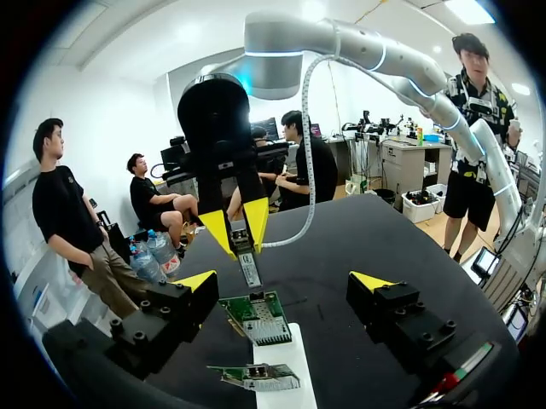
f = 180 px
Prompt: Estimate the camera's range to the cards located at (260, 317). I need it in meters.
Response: 0.178

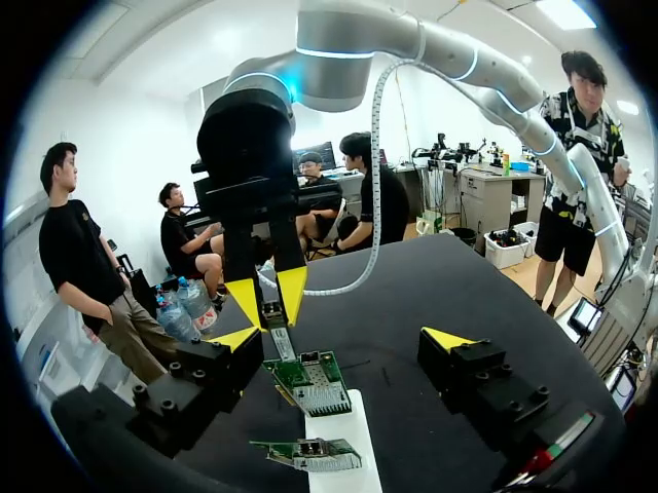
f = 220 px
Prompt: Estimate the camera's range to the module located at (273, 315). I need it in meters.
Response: 0.134

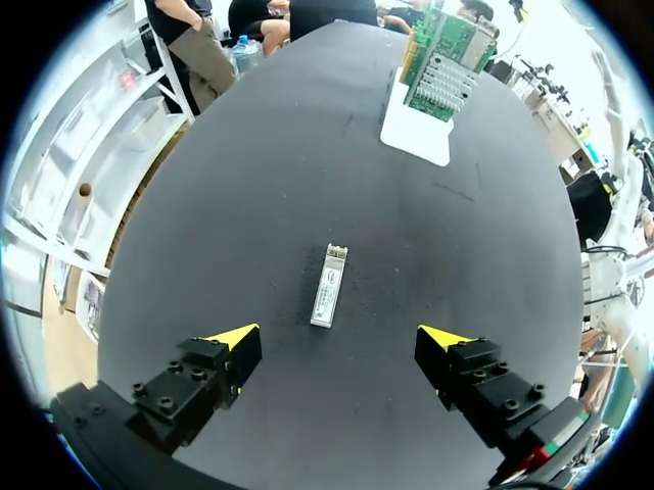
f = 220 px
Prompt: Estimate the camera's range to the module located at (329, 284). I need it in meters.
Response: 0.143

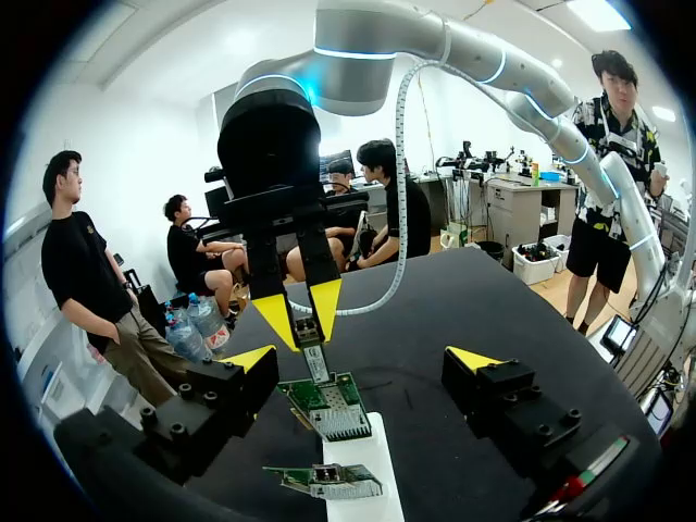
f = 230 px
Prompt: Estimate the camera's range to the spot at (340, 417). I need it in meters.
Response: 0.189

